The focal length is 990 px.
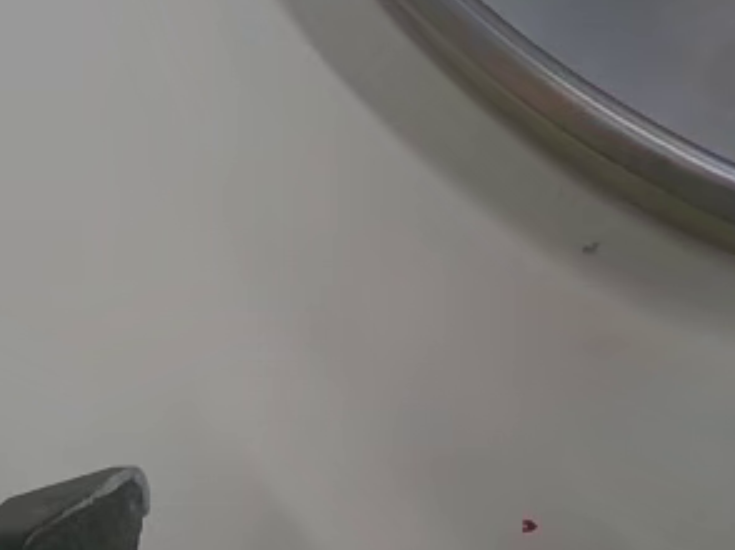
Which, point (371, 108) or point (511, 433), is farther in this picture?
point (371, 108)

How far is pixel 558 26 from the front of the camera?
15.8 cm

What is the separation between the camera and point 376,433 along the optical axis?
0.129 metres

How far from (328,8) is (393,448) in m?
0.073

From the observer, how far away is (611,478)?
0.411ft

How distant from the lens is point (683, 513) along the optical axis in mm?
123

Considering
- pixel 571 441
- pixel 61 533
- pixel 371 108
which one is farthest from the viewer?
pixel 371 108

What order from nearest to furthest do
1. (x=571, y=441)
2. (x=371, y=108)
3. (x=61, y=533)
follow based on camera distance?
(x=61, y=533) < (x=571, y=441) < (x=371, y=108)

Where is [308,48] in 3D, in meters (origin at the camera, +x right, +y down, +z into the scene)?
(-0.009, -0.034, 0.159)

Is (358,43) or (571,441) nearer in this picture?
(571,441)

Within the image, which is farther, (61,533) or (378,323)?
(378,323)

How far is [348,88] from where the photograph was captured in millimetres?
155

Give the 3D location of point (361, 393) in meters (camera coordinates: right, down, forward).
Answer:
(-0.001, 0.016, 0.132)

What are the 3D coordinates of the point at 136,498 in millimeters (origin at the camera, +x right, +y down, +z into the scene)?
(-23, 22, 97)

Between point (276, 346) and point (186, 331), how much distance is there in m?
0.013

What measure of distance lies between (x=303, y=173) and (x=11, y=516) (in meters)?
0.080

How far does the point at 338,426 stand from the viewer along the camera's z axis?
13.0 centimetres

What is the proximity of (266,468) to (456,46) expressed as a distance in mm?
64

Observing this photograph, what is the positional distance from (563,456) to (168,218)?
6.5 centimetres

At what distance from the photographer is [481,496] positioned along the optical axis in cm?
12.5

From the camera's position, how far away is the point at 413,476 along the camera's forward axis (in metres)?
0.127

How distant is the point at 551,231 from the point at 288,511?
5.5 cm

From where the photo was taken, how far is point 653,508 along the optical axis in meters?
0.123
